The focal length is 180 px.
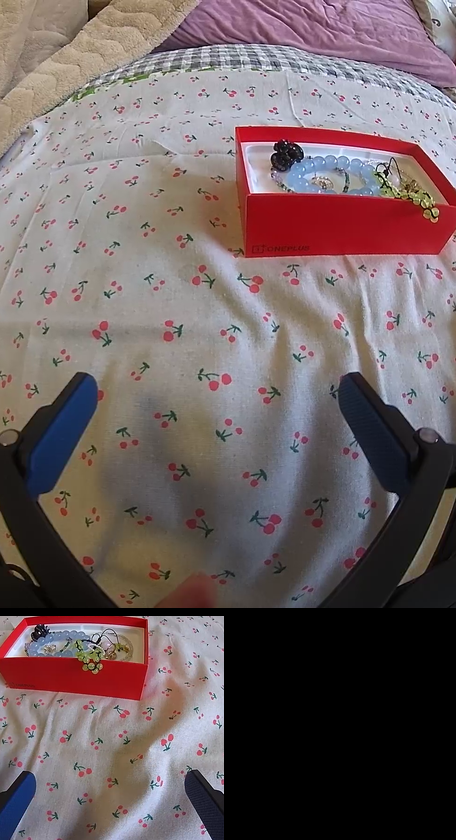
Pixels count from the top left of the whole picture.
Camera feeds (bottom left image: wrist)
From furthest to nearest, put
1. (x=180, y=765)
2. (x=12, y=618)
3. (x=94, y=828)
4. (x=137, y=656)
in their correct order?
(x=12, y=618), (x=137, y=656), (x=180, y=765), (x=94, y=828)

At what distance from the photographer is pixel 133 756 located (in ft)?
0.558

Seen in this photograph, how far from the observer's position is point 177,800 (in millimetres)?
150

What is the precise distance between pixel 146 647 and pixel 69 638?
0.098 metres

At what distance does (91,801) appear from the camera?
15.6 centimetres

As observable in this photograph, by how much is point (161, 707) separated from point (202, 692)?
0.054m

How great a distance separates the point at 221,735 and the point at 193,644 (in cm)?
15.3

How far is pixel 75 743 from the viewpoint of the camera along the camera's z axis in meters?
0.182

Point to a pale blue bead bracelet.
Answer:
[58,640]

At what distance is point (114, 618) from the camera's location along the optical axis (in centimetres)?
19.7

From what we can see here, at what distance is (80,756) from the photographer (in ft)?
0.582

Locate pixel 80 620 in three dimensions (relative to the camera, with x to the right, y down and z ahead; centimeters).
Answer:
(-4.2, -14.2, 20.5)

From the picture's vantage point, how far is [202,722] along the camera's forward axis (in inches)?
6.98

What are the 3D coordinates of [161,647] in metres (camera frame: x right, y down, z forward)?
(0.073, -0.119, 0.238)

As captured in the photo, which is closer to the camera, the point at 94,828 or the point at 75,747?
the point at 94,828

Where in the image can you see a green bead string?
[91,660]

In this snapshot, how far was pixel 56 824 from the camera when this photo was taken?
0.143 meters

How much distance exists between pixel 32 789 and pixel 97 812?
0.228ft

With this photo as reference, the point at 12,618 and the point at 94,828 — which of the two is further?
the point at 12,618

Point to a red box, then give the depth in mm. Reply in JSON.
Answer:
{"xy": [75, 678], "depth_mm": 182}
